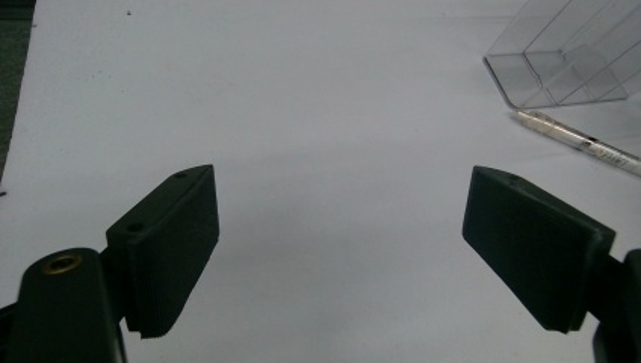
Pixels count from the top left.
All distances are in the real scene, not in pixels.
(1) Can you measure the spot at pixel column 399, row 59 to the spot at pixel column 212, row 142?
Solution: About 16.2 cm
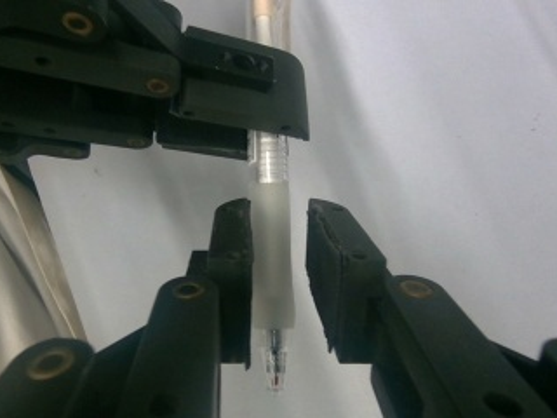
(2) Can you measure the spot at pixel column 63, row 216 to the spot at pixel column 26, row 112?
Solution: About 10.8 cm
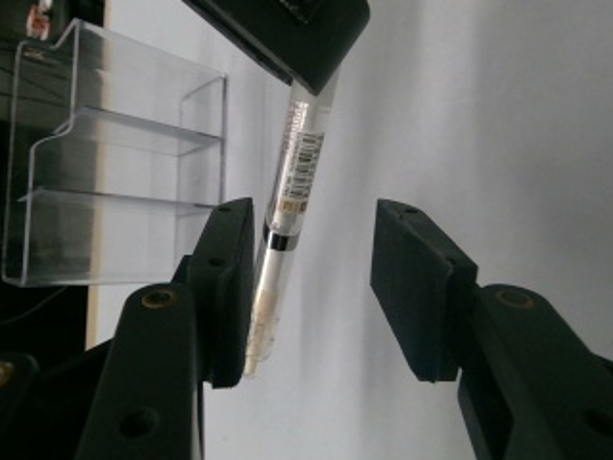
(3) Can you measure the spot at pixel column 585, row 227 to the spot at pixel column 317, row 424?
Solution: About 13.1 cm
